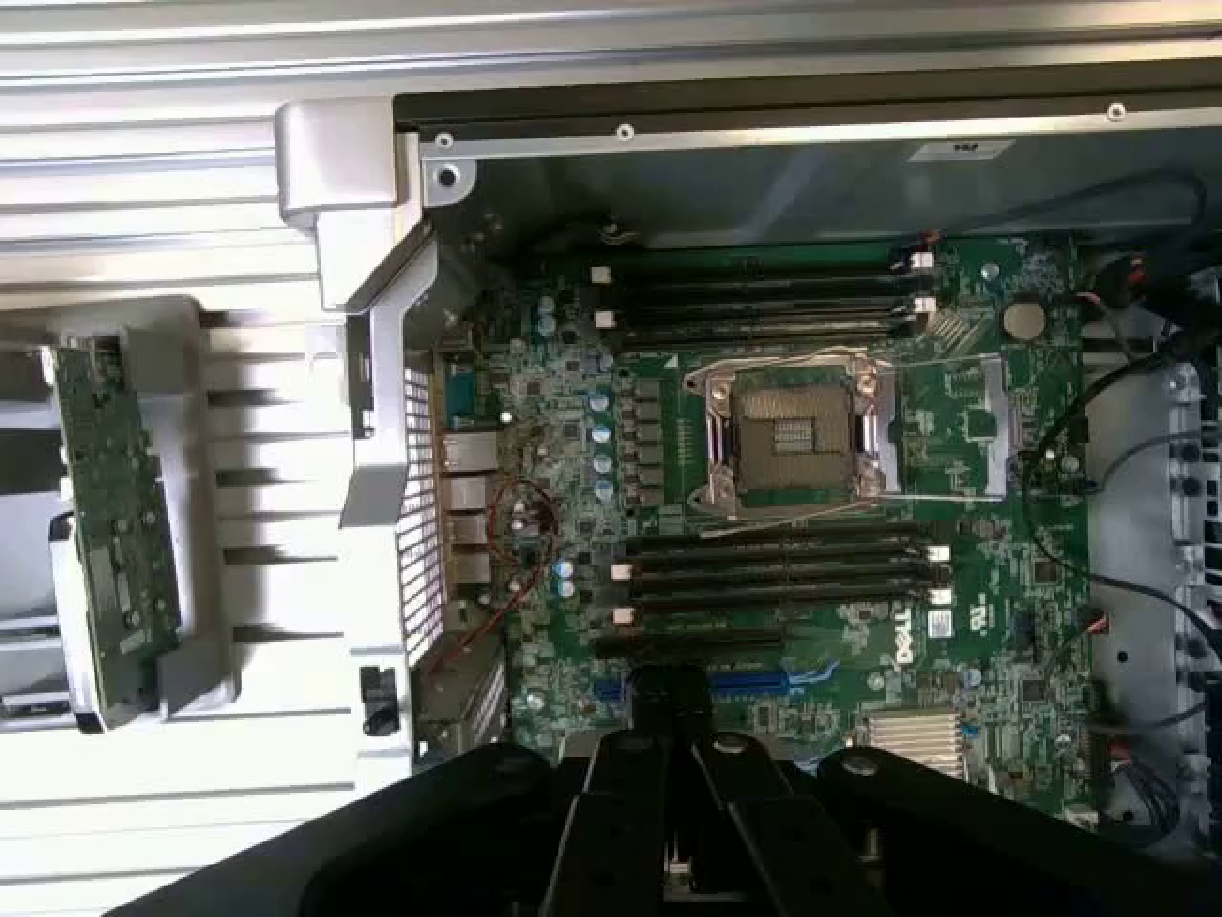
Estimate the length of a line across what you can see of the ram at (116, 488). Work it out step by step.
Real span ≈ 16.1 cm
Edges: (98, 338), (144, 708)
Span in the image = √((144 − 98)² + (708 − 338)²) = 373 px
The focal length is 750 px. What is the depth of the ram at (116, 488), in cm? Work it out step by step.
Distance from the camera = focal length × real span / span in the image = 750 × 16.1 / 373 = 32.4 cm
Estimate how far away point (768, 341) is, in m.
0.356
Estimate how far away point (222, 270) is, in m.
0.373
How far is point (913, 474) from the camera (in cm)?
36.1
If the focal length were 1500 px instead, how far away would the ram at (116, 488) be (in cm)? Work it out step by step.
Distance from the camera = focal length × real span / span in the image = 1500 × 16.1 / 373 = 64.7 cm
